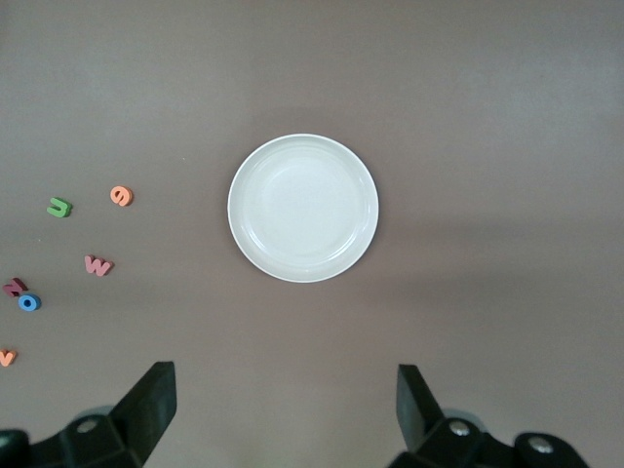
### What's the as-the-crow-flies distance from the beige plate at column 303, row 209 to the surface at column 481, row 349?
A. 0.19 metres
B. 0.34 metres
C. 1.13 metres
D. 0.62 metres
B

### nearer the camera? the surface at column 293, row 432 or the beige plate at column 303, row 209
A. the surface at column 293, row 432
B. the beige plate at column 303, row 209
B

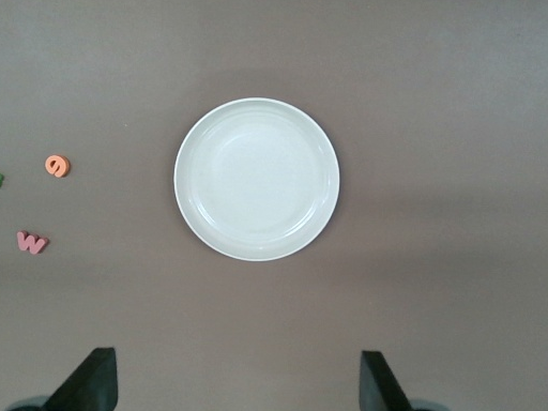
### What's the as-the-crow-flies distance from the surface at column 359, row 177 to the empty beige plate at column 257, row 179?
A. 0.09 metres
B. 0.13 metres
B

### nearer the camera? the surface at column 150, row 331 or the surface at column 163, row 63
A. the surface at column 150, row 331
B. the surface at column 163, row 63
B

